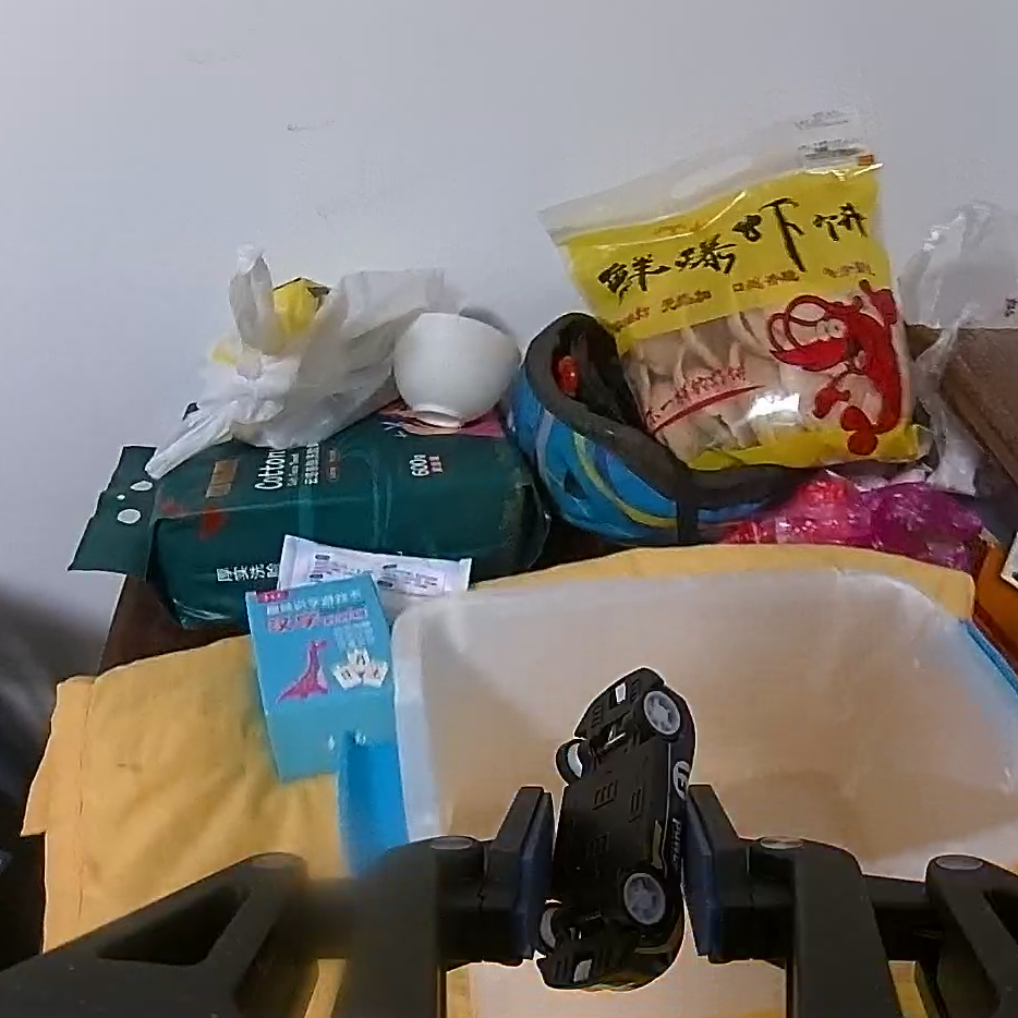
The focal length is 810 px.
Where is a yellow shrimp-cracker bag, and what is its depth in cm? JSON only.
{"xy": [746, 330], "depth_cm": 57.2}
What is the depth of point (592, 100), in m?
0.543
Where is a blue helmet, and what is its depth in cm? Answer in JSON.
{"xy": [603, 461], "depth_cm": 55.8}
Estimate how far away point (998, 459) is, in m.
0.515
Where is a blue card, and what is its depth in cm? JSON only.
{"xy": [319, 690], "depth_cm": 40.7}
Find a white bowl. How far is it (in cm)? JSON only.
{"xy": [456, 363], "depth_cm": 55.6}
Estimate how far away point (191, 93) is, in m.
0.454
